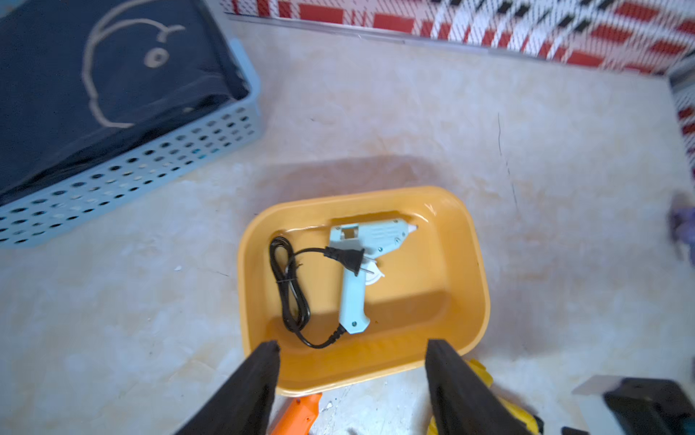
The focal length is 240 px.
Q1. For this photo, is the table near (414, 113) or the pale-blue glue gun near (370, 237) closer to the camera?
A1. The pale-blue glue gun

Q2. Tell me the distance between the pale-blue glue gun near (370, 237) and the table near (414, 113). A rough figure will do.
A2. 19 cm

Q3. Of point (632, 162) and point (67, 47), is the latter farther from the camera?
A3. No

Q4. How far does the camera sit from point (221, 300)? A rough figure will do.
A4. 27 cm

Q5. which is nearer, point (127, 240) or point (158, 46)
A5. Point (158, 46)

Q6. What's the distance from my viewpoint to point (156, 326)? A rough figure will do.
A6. 26 cm

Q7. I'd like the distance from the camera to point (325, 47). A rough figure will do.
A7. 35 cm

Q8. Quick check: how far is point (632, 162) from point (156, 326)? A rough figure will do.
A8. 72 cm

